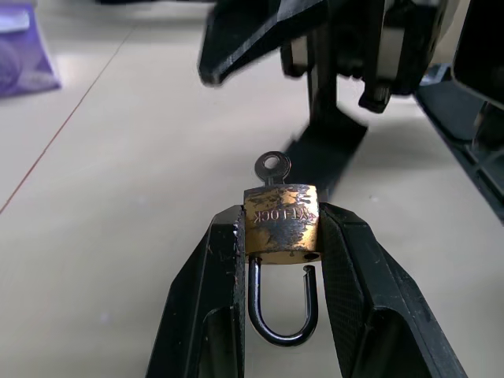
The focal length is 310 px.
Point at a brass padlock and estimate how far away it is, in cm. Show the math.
Location: (280, 210)
Edges: (244, 208), (318, 207)
Span in the image = sqrt((318 - 244)^2 + (208 - 207)^2) = 74 px
Physical span ≈ 2.3 cm
Depth = focal length * physical span / span in the image = 310 * 2.3 / 74 = 9.6 cm
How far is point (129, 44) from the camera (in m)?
0.448
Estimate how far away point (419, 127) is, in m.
0.331
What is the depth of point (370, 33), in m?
0.110
